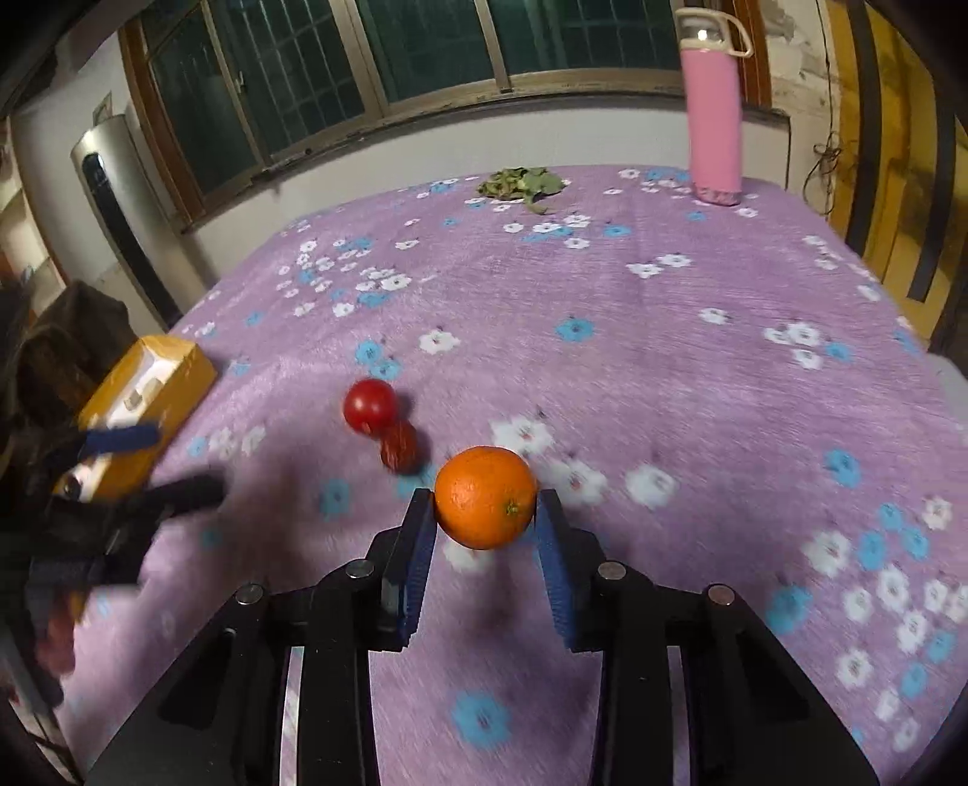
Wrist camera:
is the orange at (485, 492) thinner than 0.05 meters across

yes

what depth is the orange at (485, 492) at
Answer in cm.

11.0 centimeters

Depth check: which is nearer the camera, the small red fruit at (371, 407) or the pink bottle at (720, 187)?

the small red fruit

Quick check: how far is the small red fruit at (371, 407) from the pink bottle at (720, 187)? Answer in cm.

42.1 centimeters

